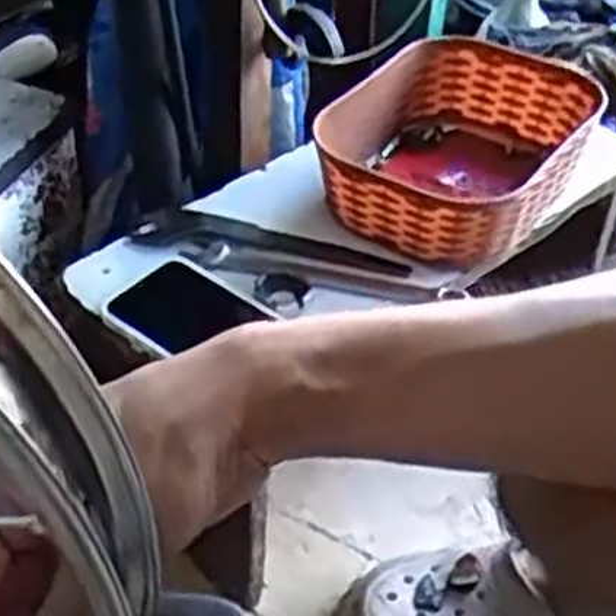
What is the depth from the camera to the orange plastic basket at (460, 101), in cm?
80.2
